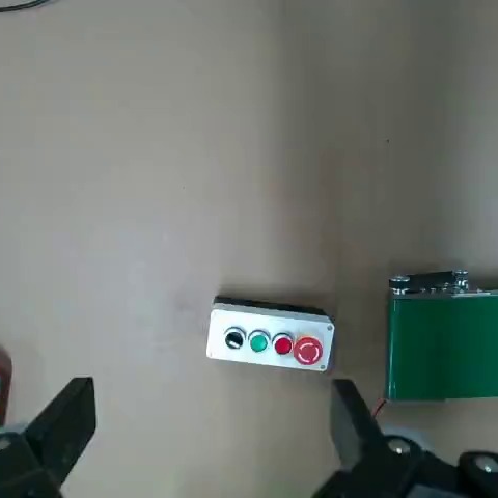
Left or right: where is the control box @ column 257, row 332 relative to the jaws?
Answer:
right
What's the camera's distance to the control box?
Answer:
approx. 54.6 cm
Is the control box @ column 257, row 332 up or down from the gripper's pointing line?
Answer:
down
